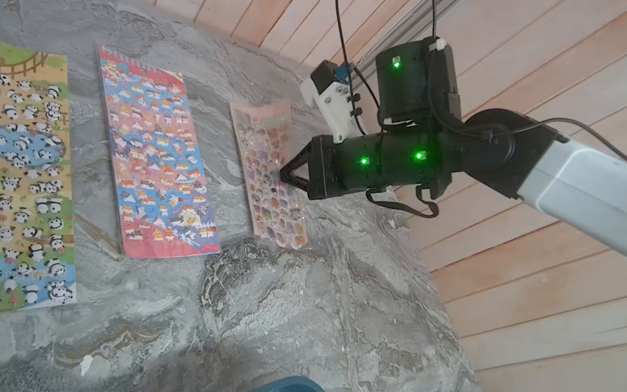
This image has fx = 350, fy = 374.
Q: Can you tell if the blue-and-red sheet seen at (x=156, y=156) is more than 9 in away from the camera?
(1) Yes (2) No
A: 1
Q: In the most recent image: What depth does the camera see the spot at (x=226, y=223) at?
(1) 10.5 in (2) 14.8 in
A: 2
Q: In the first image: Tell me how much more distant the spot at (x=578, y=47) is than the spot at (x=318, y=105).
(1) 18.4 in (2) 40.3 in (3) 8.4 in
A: 3
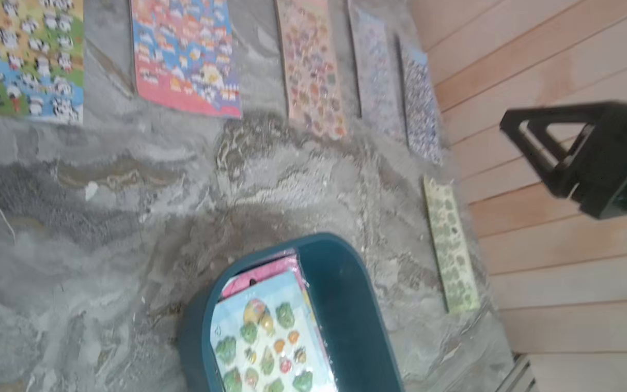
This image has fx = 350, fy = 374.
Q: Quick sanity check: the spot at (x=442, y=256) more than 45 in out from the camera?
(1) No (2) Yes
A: 1
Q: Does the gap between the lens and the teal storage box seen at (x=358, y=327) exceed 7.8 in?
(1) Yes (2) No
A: 1
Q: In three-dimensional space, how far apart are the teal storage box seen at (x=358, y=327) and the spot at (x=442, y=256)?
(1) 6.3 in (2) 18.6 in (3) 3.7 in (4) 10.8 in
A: 4
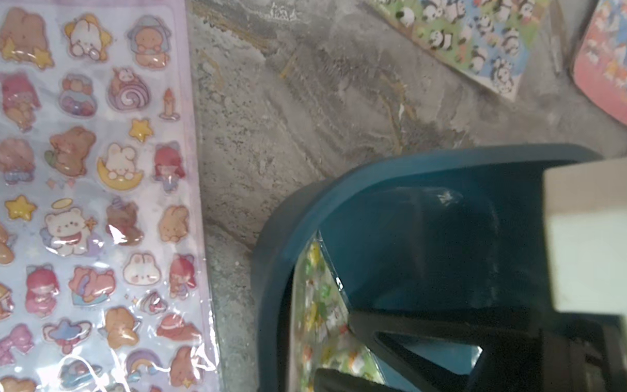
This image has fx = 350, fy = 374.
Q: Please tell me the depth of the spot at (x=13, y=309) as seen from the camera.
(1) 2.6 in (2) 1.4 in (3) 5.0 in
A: 3
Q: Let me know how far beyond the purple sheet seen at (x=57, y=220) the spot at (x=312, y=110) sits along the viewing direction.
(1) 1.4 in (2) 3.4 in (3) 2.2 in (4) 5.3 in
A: 1
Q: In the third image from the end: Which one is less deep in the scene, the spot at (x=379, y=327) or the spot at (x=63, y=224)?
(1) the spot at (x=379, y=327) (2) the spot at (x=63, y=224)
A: 2
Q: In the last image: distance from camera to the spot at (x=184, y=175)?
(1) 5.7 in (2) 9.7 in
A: 1
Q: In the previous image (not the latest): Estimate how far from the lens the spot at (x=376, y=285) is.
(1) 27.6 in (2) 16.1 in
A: 2
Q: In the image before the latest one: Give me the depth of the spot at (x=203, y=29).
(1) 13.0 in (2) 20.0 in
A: 1
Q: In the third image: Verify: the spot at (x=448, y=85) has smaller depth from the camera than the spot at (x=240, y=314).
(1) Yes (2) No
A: 2
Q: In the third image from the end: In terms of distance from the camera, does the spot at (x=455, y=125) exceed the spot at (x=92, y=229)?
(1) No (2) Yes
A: 2
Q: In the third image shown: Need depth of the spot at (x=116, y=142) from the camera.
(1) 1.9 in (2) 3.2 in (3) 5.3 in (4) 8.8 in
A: 3
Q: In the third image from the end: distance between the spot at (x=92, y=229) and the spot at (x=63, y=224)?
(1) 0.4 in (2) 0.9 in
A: 2
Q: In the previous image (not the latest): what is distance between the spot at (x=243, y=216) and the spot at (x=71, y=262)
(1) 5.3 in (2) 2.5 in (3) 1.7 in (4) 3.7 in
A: 1
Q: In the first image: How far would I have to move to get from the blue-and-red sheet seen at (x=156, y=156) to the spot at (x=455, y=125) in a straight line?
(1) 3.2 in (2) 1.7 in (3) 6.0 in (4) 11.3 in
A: 4
